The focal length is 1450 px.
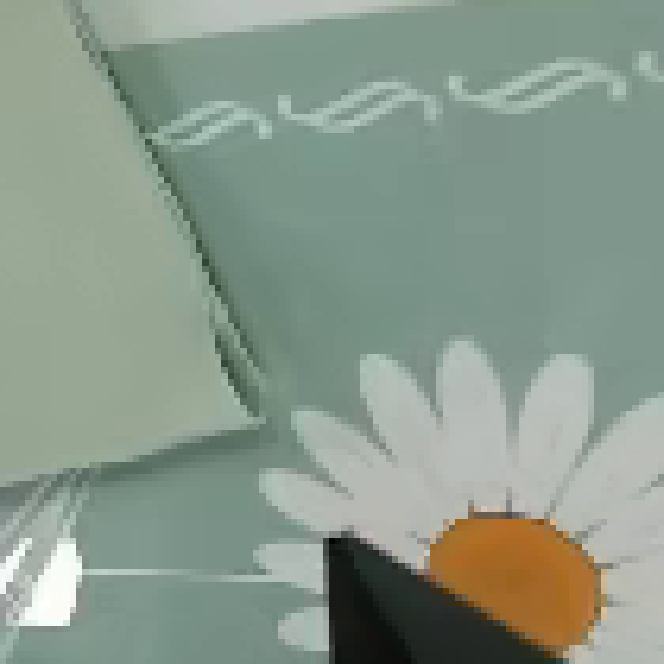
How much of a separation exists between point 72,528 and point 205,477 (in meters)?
0.044

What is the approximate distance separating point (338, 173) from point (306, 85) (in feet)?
0.065

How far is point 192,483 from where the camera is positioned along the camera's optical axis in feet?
1.150

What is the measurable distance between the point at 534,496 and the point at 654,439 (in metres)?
0.029

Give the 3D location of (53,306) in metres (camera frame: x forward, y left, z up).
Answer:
(0.339, 0.066, 0.006)

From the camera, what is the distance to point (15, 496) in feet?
1.216

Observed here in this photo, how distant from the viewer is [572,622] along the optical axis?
0.336 metres

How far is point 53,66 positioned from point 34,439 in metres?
0.098

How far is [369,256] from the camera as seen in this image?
31.1 centimetres

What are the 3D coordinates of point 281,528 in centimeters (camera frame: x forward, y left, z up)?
(34.8, 1.2, -4.7)

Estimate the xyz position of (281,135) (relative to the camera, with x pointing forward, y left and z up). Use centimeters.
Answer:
(30.5, 1.1, 4.1)

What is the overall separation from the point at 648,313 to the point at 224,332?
0.091 metres

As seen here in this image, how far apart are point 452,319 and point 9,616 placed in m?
0.159

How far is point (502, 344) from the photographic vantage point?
31.1cm

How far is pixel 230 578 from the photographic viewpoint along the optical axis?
0.360m

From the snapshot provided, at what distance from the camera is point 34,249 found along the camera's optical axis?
1.096 feet

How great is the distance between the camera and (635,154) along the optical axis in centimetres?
28.7

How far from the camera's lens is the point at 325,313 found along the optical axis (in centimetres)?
32.0
